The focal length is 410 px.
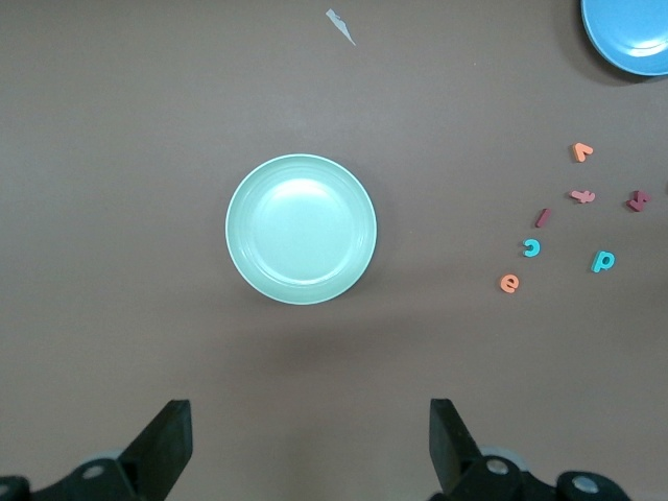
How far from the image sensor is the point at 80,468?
10.4cm

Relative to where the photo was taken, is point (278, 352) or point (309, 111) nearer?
point (309, 111)

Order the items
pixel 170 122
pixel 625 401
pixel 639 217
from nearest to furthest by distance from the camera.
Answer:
pixel 170 122 → pixel 639 217 → pixel 625 401

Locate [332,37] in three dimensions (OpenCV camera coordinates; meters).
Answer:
(-0.006, -0.282, 0.521)

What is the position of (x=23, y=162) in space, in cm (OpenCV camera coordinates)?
(-41.6, -12.3, 53.2)

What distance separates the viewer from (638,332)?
0.590 m

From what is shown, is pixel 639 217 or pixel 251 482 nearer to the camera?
pixel 639 217

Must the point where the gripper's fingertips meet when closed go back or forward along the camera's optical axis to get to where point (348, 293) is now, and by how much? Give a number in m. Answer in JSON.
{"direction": "forward", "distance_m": 0.405}

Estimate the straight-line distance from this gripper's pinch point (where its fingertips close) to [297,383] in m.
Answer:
0.443

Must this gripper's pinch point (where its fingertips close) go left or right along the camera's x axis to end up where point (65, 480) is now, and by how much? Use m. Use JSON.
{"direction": "left", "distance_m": 0.058}

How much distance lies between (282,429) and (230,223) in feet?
1.025

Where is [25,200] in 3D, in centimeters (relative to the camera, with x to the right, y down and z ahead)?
(-41.9, -7.3, 53.9)

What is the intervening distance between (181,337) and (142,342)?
56 millimetres

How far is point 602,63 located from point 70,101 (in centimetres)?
70.4

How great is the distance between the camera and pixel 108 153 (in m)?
0.533

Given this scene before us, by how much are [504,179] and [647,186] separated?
0.668 ft

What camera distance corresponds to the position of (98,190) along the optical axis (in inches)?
21.25

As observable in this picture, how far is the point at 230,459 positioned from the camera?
23.69 inches

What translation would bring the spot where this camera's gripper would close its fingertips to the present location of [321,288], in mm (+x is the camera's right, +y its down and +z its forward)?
(-10, -17, 386)

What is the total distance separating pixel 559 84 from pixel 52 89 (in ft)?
2.189

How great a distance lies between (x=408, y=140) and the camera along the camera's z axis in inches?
21.31

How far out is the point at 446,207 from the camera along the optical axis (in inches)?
21.86

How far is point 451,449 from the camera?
120mm

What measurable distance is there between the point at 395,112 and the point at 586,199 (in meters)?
0.290

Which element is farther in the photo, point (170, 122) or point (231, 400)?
point (231, 400)

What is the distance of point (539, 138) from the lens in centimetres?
54.5

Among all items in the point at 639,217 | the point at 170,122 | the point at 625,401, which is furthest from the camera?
the point at 625,401
